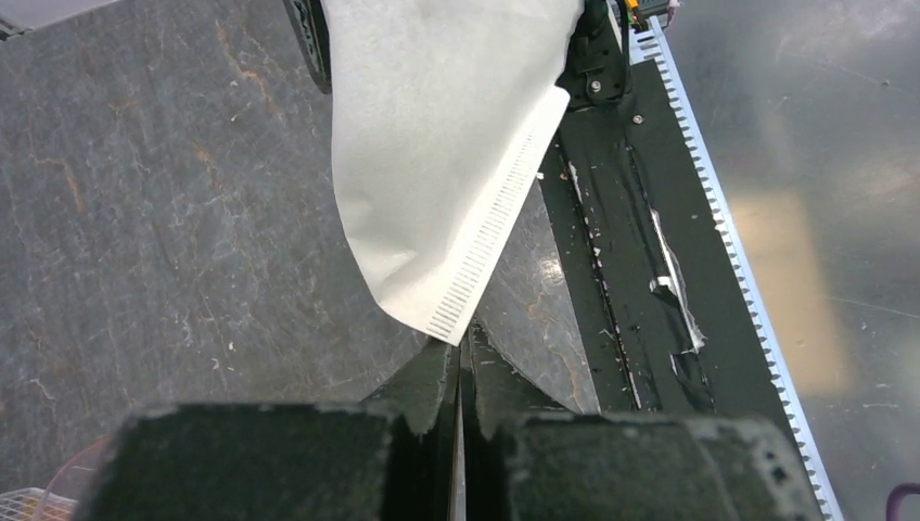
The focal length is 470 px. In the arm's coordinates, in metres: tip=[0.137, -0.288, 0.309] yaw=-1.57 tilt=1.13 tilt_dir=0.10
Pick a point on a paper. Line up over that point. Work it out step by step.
Paper: pixel (448, 103)
Where the gripper would land: (461, 320)
Offset right in the picture: about 0.009 m, ignoring height (the point only appears left of the landing spot because of the viewpoint)
Offset up in the picture: about 0.044 m
Picture right, in the arm's axes = (cos(yaw), sin(yaw)) = (cos(-1.57), sin(-1.57)) = (0.001, -1.000)
Picture up, in the arm's axes = (-sin(yaw), cos(yaw)) = (1.000, 0.001)
Move = offset right * picture right + offset up * picture up = 0.009 * (0.001, -1.000) + 0.044 * (1.000, 0.001) = (0.044, -0.009) m
New position = tip + move = (0.137, -0.288) + (0.044, -0.009) = (0.181, -0.297) m
Length of the move = sqrt(0.044^2 + (-0.009)^2) = 0.045 m
Lined up to begin with (within 0.02 m)? 0.045 >= 0.02, so no
